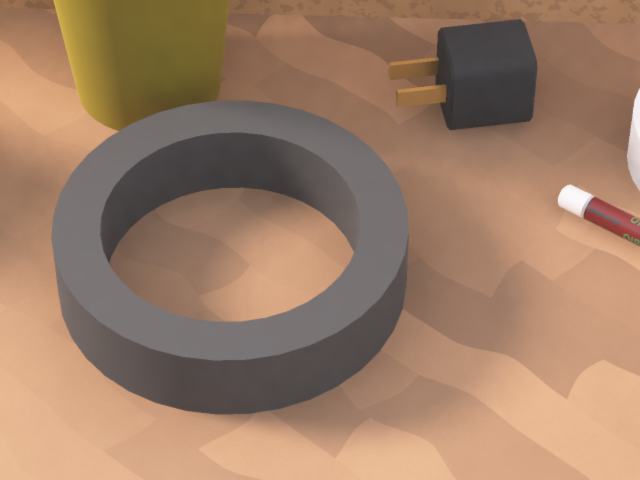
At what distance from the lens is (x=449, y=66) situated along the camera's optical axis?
0.711 meters

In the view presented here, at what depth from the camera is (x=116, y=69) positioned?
704 mm

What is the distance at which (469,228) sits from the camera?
0.700m

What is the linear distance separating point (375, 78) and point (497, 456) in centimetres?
15.8

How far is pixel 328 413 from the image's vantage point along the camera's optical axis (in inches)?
25.64

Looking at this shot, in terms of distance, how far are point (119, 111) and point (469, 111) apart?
4.34 inches

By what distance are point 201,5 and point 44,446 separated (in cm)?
14.4

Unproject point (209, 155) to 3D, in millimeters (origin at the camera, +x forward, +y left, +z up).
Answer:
(701, 34, 26)

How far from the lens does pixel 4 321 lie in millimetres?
675

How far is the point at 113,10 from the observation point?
2.239 ft

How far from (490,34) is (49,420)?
0.616ft

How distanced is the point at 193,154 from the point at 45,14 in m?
0.100

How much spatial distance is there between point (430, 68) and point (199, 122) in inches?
3.17

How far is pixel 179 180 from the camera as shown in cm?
70.4

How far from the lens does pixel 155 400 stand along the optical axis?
65.3cm

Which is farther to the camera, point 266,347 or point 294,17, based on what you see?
point 294,17

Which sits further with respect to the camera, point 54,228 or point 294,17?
point 294,17

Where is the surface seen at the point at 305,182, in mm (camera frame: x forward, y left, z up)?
(701, 4, 18)

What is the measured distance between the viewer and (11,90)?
0.742 m

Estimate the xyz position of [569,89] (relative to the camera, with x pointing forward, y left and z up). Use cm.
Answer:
(74.2, -8.1, 4.9)

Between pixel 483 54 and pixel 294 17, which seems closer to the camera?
pixel 483 54

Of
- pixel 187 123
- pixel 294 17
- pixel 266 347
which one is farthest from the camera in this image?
pixel 294 17

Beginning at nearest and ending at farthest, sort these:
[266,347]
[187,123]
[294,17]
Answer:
[266,347], [187,123], [294,17]
